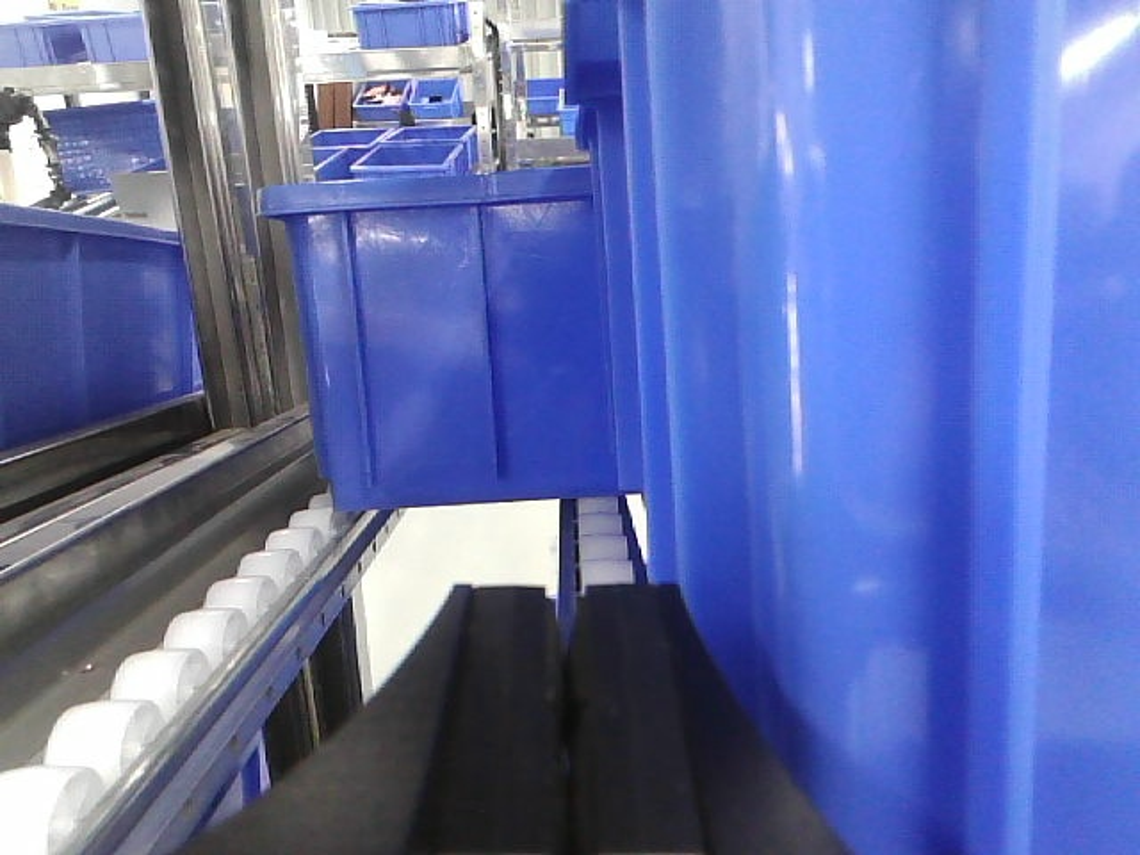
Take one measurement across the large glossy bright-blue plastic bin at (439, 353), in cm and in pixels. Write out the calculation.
True span ≈ 18.0 cm
Endpoints: (428, 180), (450, 503)
Span in the image = √((450 − 428)² + (503 − 180)²) = 324 px
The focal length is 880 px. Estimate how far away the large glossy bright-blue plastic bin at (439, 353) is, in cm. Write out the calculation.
Depth = focal length × true span / span in the image = 880 × 18.0 / 324 = 48.9 cm
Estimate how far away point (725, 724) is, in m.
0.083
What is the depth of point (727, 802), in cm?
7.2
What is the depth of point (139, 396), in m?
0.850
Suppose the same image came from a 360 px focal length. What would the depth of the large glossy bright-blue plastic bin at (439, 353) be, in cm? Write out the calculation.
Depth = focal length × true span / span in the image = 360 × 18.0 / 324 = 20.0 cm
